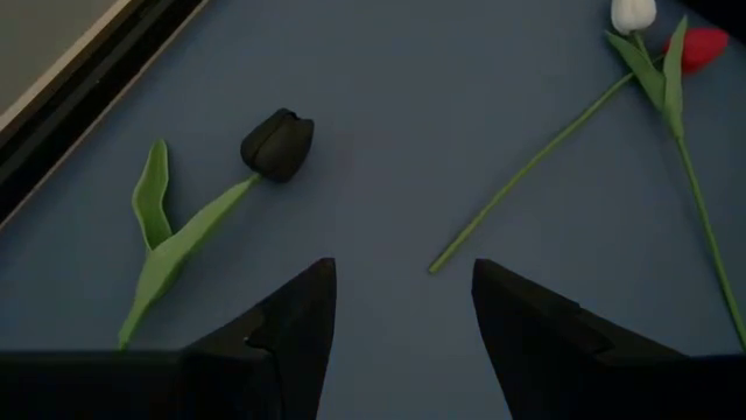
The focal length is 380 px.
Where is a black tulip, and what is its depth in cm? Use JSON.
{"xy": [278, 145], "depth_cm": 22.1}
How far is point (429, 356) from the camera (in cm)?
24.0
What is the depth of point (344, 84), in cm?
27.0
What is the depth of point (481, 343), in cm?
24.8
